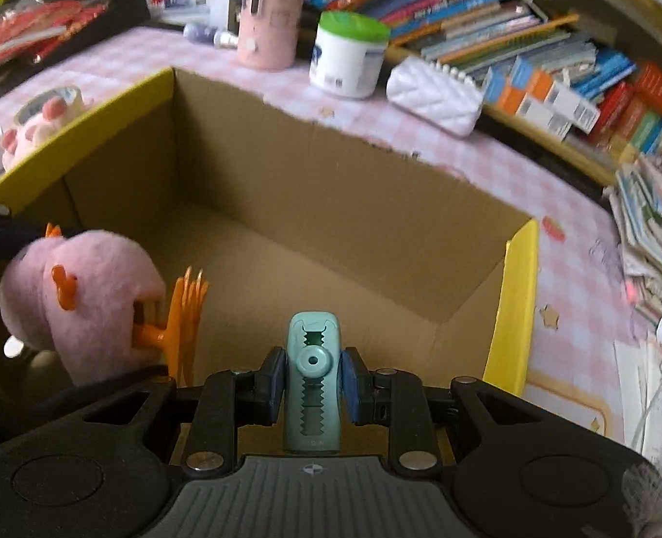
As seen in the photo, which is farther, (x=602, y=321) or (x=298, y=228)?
(x=602, y=321)

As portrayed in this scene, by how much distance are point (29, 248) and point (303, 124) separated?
0.503 feet

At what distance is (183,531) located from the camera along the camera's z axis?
0.123 ft

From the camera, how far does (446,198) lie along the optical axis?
18.7 centimetres

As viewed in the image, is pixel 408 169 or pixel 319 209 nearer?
pixel 408 169

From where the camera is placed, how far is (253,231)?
0.912 feet

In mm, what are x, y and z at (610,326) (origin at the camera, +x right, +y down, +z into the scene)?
(309, 63, 308)

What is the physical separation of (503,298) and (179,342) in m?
0.141

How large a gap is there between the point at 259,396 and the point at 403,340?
0.173m

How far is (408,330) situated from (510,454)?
7.94 inches

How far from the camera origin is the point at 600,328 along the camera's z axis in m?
0.303

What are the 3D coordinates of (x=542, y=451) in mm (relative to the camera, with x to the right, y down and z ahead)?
(41, 34, 54)

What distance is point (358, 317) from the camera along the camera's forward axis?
0.834ft

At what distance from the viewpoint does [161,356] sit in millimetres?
115

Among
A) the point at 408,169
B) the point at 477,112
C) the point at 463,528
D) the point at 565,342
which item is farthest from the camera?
the point at 477,112

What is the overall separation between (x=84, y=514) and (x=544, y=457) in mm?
78

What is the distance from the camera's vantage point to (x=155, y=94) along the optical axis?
191mm

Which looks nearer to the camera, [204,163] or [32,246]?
[32,246]

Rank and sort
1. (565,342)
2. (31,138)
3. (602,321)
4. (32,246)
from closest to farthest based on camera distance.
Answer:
(32,246)
(31,138)
(565,342)
(602,321)

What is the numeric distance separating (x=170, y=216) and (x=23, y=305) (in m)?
0.178

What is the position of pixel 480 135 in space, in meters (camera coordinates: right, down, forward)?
(0.218, -0.192, 0.468)

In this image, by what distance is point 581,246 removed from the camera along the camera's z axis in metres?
0.378

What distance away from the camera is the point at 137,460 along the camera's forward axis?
1.97 inches
